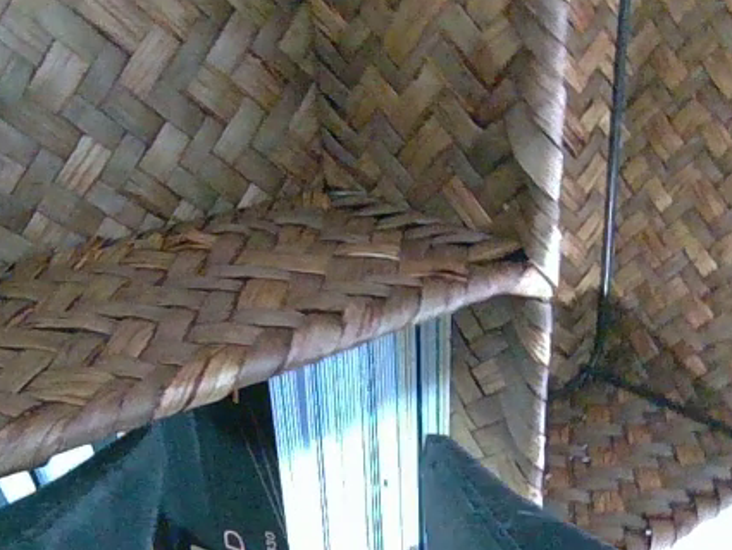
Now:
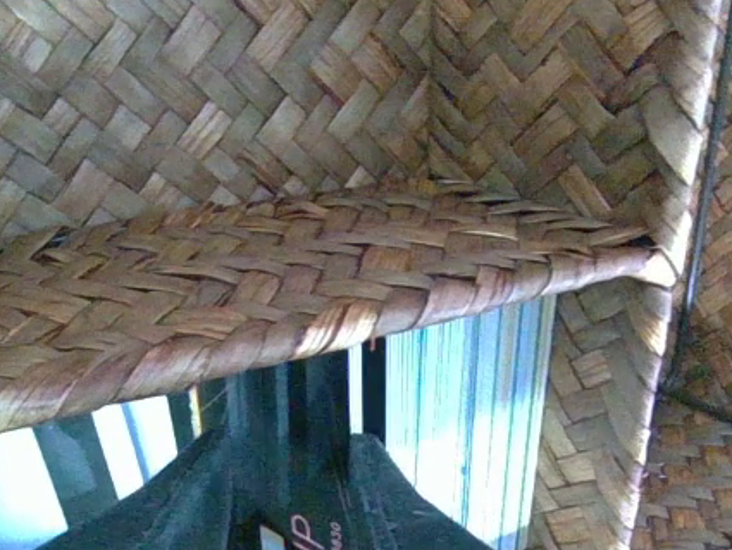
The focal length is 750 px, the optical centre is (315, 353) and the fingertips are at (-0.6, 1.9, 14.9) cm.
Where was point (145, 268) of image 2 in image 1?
[21, 322]
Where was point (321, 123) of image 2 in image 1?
[206, 145]
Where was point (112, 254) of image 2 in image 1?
out of view
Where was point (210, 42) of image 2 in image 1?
[79, 75]
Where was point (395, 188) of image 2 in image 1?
[288, 205]
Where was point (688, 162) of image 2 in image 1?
[550, 178]
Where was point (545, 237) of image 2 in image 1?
[426, 254]
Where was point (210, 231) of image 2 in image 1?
[94, 272]
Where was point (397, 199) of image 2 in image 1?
[288, 217]
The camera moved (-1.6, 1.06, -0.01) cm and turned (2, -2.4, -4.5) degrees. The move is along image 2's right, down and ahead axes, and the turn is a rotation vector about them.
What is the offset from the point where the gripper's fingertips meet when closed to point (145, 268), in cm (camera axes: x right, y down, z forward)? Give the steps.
Match in image 1: (21, 322)
Lens distortion: small
Corrected for the turn = (21, 322) rotated by (-2, 2.4, 4.5) degrees = (59, 327)
Shift in x = 59 − 145 = -86 px
Pixels from centre = 59 − 315 = -256 px
Depth = (focal length × move right − pixels from centre × move ahead) / shift = (750 × (-1.6) − (-256) × (-0.01)) / (-86) = (-1200 − 2.56) / (-86) = -1202.56 / (-86) = 14.0 cm
Right of the camera = (x − centre x) × depth / focal length = (145 − 315) × 14.0 / 750 = -3.2 cm
Down from the camera = (y − centre y) × depth / focal length = (268 − 353) × 14.0 / 750 = -1.6 cm
Offset = (right, down, depth) − fingertips = (-3.2, -1.6, 14.0) − (-0.6, 1.9, 14.9) = (-2.6, -3.5, -0.9) cm
Would the fingertips close on that exact spot? no
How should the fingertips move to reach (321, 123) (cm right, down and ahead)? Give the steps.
Match in image 1: (206, 145)
Lens distortion: small
Corrected for the turn = (206, 145) rotated by (-2, 2.4, 4.5) degrees = (254, 167)
Shift in x = 254 − 321 = -67 px
Pixels from centre = 254 − 315 = -61 px
Depth = (focal length × move right − pixels from centre × move ahead) / shift = (750 × (-1.6) − (-61) × (-0.01)) / (-67) = (-1200 − 0.61) / (-67) = -1200.61 / (-67) = 17.9 cm
Right of the camera = (x − centre x) × depth / focal length = (321 − 315) × 17.9 / 750 = 0.1 cm
Down from the camera = (y − centre y) × depth / focal length = (123 − 353) × 17.9 / 750 = -5.5 cm
Offset = (right, down, depth) − fingertips = (0.1, -5.5, 17.9) − (-0.6, 1.9, 14.9) = (0.7, -7.4, 3.0) cm
Would the fingertips close on that exact spot? no
